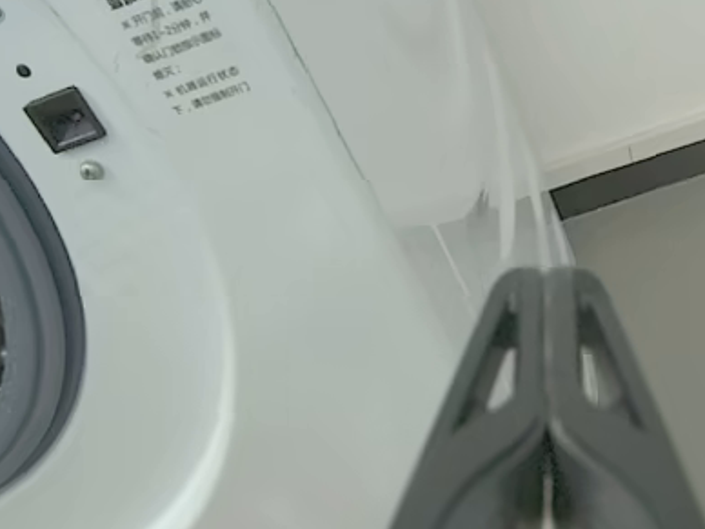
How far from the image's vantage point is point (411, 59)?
50.4 centimetres

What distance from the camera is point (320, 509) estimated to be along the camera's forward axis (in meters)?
0.464

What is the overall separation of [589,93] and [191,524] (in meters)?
0.676

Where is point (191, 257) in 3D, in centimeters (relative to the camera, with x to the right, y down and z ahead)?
(-6.6, -0.4, 40.3)

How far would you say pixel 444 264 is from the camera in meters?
0.428

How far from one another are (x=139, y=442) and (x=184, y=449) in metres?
0.023

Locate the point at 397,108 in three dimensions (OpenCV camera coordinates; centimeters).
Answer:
(2.2, -7.6, 43.7)

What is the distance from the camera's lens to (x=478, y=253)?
0.502 m

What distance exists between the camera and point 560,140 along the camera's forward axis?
1.005 m

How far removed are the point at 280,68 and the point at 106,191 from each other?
0.344 feet

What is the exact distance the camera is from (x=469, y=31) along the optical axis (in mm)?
745

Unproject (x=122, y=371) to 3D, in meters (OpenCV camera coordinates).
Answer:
(-0.104, 0.050, 0.453)

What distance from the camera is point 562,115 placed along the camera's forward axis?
989 mm

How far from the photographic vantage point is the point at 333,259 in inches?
14.67

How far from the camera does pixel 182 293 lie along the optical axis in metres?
0.417
